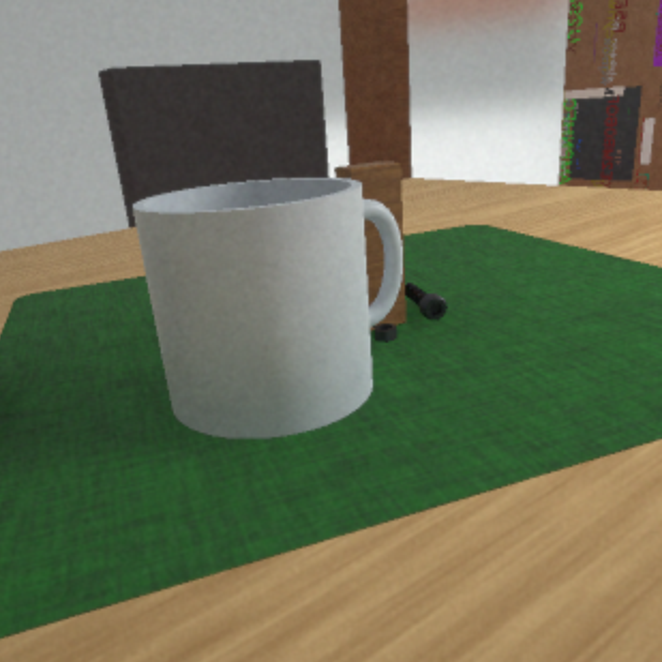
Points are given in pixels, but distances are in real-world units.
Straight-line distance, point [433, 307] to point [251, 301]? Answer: 17 cm
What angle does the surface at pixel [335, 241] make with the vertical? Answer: 0°
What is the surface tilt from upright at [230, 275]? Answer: 0°
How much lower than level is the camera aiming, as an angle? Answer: 19°
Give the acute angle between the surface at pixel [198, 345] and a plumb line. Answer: 0°
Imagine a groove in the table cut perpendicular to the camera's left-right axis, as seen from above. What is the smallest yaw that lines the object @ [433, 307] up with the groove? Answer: 12°
